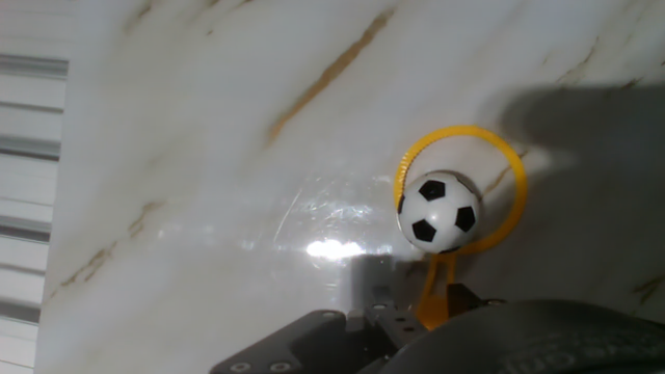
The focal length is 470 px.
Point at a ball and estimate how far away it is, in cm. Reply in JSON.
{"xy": [437, 209], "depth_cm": 19.3}
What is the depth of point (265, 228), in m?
0.238
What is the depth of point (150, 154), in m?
0.249
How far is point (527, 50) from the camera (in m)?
0.219
